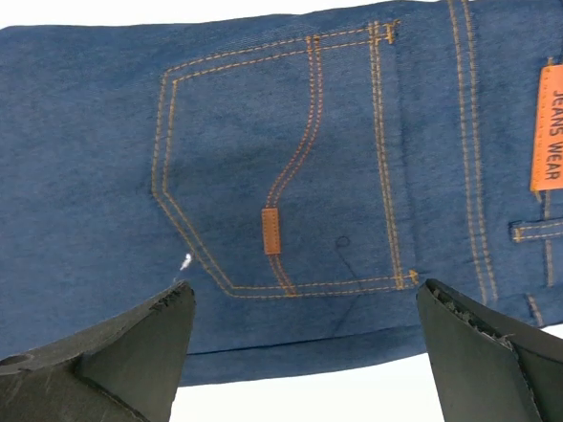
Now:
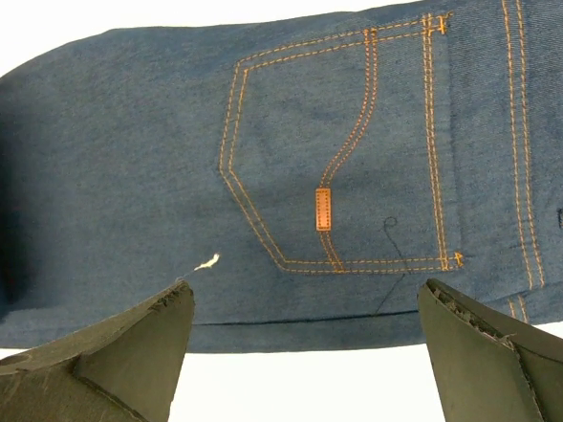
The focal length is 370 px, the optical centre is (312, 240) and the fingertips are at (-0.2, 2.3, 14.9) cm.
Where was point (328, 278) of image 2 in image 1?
[280, 303]
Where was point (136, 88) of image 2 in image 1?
[44, 100]
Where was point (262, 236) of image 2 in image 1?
[205, 262]
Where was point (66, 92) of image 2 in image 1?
out of view
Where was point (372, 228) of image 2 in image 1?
[323, 249]
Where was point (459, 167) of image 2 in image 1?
[411, 184]
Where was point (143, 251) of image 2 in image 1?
[70, 282]
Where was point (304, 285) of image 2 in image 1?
[255, 312]
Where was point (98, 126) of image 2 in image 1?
[1, 143]
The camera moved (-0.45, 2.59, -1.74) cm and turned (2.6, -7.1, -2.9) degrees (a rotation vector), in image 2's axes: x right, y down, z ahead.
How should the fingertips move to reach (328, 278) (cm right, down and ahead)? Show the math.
Same point in image 1: (280, 303)
Lens distortion: small
With the camera's turn undone = (280, 303) rotated by (-2.6, 7.1, 2.9) degrees = (322, 320)
Shift in y = 320 − 278 = 42 px
Pixels from centre = 320 − 240 = 80 px
Depth = (focal length × move down − pixels from centre × move ahead) ÷ shift = (370 × 2.59 − 80 × (-1.74)) ÷ 42 = (958.3 − (-139.2)) ÷ 42 = 1097.5 ÷ 42 = 26.1 cm
Right of the camera = (x − centre x) × depth ÷ focal length = (328 − 312) × 26.1 ÷ 370 = 1.1 cm
Down from the camera = (y − centre y) × depth ÷ focal length = (278 − 240) × 26.1 ÷ 370 = 2.7 cm
Offset = (right, down, depth) − fingertips = (1.1, 2.7, 26.1) − (-0.2, 2.3, 14.9) = (1.3, 0.4, 11.2) cm
Between the fingers? no
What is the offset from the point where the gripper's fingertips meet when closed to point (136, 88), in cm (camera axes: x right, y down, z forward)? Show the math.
Same point in image 1: (44, 100)
Lens distortion: small
With the camera's turn undone = (44, 100) rotated by (-2.6, 7.1, 2.9) degrees = (118, 117)
Shift in y = 117 − 88 = 29 px
Pixels from centre = 117 − 240 = -123 px
Depth = (focal length × move down − pixels from centre × move ahead) ÷ shift = (370 × 2.59 − (-123) × (-1.74)) ÷ 29 = (958.3 − 214.02) ÷ 29 = 744.28 ÷ 29 = 25.7 cm
Right of the camera ≈ -12.6 cm
Down from the camera ≈ -10.9 cm
Offset = (right, down, depth) − fingertips = (-12.6, -10.9, 25.7) − (-0.2, 2.3, 14.9) = (-12.4, -13.2, 10.8) cm
Between the fingers? no
